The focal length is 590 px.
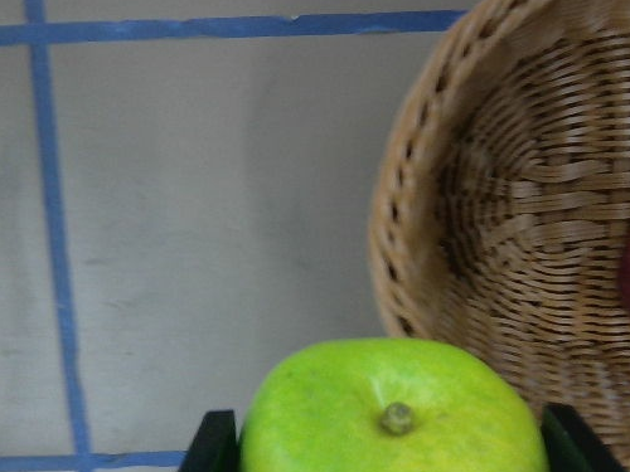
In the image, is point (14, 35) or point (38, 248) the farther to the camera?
point (38, 248)

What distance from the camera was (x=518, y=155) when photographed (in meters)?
0.292

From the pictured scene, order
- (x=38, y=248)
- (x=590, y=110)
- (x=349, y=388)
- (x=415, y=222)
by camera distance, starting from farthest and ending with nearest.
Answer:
1. (x=38, y=248)
2. (x=590, y=110)
3. (x=415, y=222)
4. (x=349, y=388)

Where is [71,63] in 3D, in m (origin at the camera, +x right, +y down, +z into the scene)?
(-0.121, -0.086, 0.296)

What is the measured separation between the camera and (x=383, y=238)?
9.39 inches

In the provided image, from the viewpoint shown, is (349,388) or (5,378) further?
(5,378)

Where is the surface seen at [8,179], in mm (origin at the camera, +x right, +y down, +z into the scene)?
(-159, -29, 310)

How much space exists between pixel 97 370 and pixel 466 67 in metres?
0.252

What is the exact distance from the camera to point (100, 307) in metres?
0.324

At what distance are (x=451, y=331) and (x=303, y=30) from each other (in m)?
0.164

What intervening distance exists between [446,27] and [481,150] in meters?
0.064

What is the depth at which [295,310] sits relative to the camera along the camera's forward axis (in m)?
0.321

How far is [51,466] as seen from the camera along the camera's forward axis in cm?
34.7

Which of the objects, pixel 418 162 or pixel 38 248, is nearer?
pixel 418 162

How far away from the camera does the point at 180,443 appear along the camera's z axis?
1.120 feet

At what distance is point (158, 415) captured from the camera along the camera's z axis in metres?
0.338

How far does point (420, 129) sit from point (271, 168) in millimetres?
99

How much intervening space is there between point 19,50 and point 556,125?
270 millimetres

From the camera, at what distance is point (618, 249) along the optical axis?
30.0 cm

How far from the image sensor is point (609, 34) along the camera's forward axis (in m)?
0.276

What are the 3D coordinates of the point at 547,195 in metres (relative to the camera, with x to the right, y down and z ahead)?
(0.119, -0.021, 0.294)

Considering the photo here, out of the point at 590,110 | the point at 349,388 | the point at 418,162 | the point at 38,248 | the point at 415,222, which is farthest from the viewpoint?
the point at 38,248

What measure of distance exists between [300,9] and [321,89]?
40 millimetres
